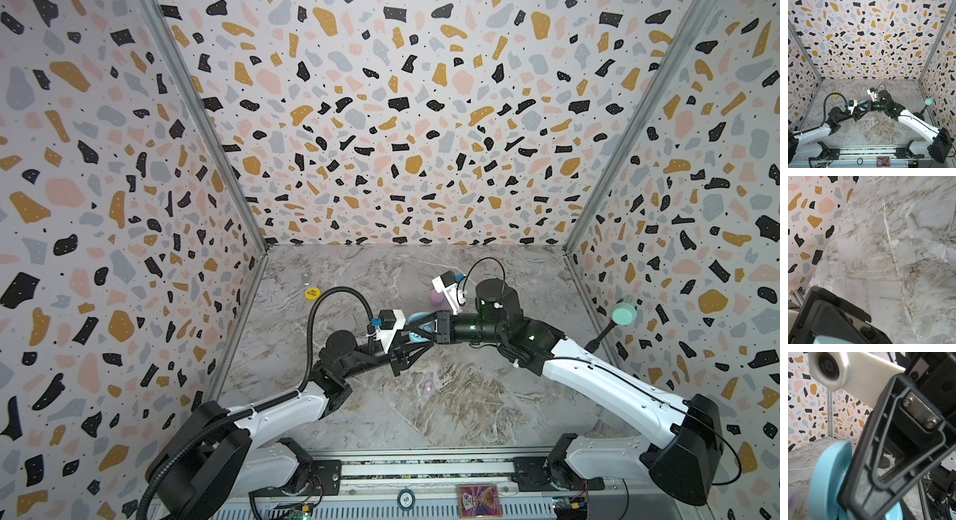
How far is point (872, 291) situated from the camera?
46.1cm

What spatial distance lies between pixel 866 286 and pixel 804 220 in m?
0.330

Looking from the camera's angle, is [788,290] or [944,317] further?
[788,290]

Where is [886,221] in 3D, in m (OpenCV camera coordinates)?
(0.028, -0.088, 0.504)

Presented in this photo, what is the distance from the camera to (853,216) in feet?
1.961

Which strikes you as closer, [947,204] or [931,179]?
[947,204]

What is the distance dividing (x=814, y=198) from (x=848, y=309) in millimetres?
566

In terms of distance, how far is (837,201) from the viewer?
70.0 centimetres

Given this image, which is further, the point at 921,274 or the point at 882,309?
the point at 882,309

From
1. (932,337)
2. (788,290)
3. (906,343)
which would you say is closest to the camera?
(932,337)

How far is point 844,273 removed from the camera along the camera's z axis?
545 mm

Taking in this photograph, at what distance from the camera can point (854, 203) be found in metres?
0.616

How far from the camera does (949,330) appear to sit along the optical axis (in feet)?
1.116

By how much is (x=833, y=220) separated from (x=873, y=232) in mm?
248

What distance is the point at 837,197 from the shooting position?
0.693 meters

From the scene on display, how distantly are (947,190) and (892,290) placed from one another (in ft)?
0.678

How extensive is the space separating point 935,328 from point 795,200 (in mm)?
517

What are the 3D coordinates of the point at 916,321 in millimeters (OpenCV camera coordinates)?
(74, 102, 376)

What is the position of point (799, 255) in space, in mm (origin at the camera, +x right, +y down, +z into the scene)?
(-264, -16, 670)

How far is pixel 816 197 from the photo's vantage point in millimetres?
646

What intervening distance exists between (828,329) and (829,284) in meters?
0.465

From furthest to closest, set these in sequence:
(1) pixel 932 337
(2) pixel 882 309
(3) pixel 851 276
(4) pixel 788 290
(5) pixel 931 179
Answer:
(4) pixel 788 290
(3) pixel 851 276
(5) pixel 931 179
(2) pixel 882 309
(1) pixel 932 337

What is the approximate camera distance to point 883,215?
0.517m
